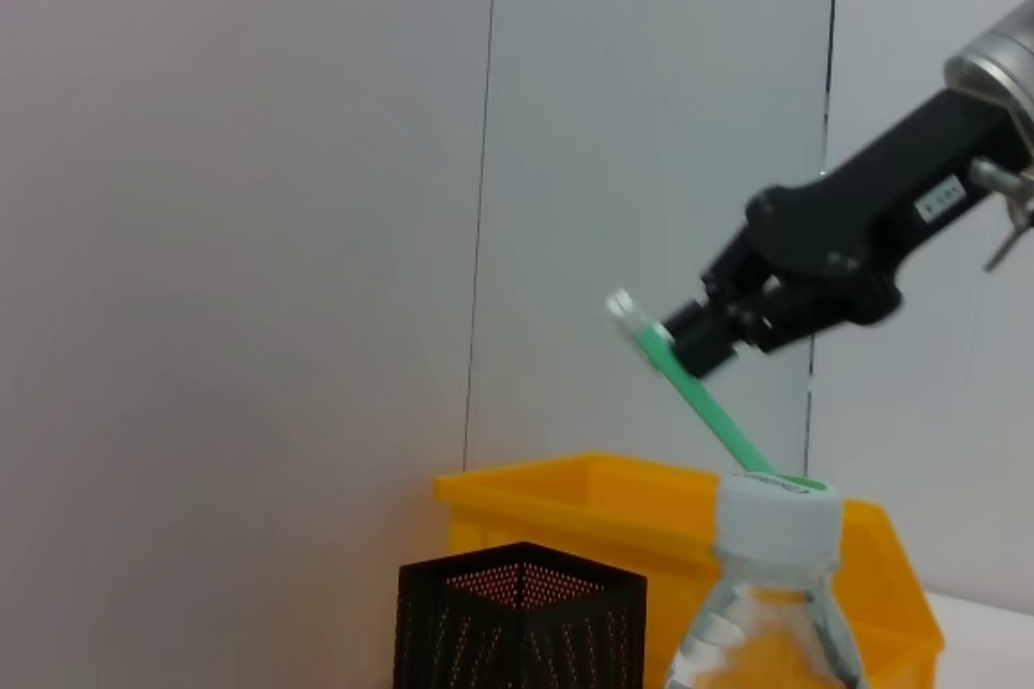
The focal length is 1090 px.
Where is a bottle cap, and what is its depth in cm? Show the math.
Pixel: (776, 519)
Edges: (717, 513), (842, 526)
Span in pixels = sqrt((842 - 717)^2 + (526 - 513)^2) = 126 px
Real span ≈ 3.1 cm
Distance = focal length * real span / span in pixels = 1090 * 3.1 / 126 = 26.8 cm
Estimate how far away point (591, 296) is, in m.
0.700
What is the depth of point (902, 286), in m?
0.898
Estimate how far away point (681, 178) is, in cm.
77.4
